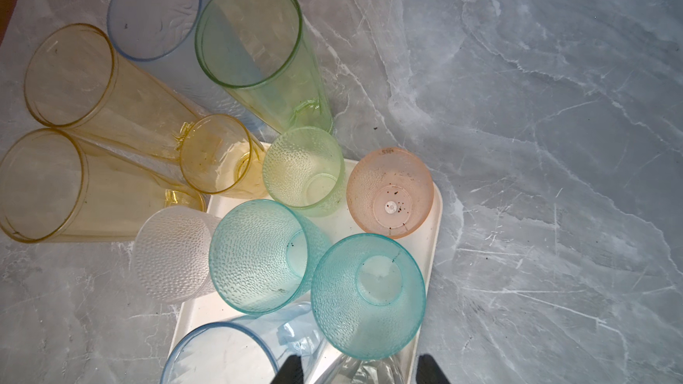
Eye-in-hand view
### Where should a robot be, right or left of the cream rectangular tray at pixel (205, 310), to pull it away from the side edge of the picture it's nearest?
Right

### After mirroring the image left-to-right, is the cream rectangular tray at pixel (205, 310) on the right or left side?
Right

